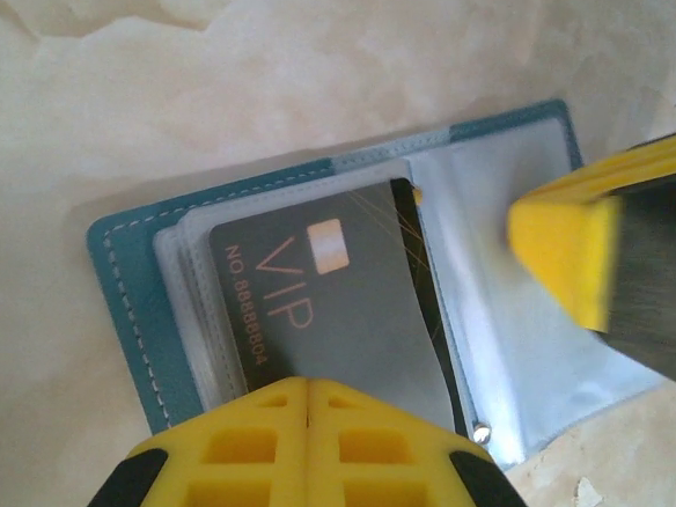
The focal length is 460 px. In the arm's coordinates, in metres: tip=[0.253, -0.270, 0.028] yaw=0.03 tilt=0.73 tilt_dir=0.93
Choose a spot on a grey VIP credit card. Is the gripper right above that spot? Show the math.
Grey VIP credit card: at (323, 302)
Going straight down, the gripper lands at: (274, 386)
Error right in the image ≈ 0.010 m
Error up in the image ≈ 0.021 m
Image right, in the arm's axes = (cos(yaw), sin(yaw)) = (cos(0.03), sin(0.03)) = (1.000, 0.030)
Image up, in the arm's axes = (-sin(yaw), cos(yaw)) = (-0.030, 1.000)
Move = error right * image right + error up * image up = 0.010 * (1.000, 0.030) + 0.021 * (-0.030, 1.000) = (0.009, 0.021) m
New position = tip + move = (0.253, -0.270) + (0.009, 0.021) = (0.262, -0.249) m
Distance to move = sqrt(0.009^2 + 0.021^2) = 0.023 m
Lined up (within 0.02 m)? 0.023 >= 0.02, so no
